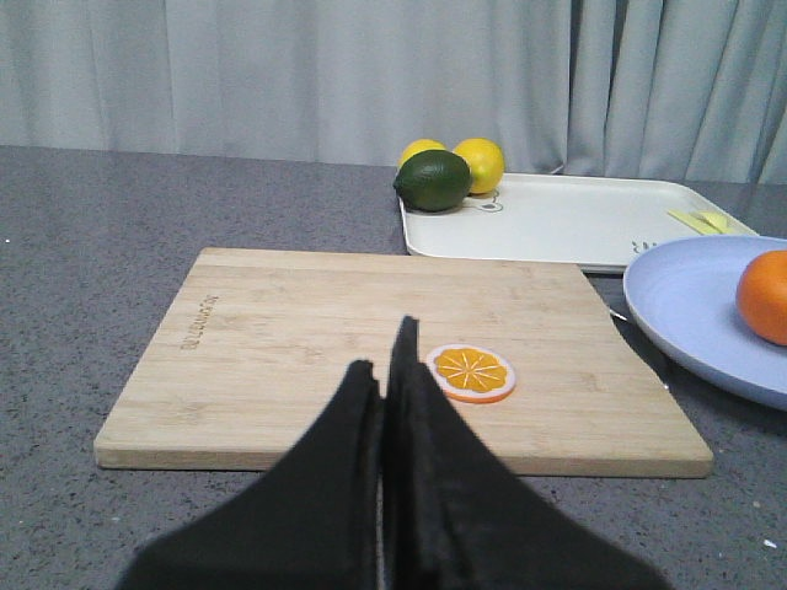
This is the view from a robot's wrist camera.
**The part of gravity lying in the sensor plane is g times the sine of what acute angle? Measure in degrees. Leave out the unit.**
61

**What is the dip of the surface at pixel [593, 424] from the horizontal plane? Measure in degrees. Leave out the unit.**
2

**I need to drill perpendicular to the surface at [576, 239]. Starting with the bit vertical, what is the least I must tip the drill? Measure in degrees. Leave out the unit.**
0

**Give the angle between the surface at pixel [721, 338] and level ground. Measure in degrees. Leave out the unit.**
3

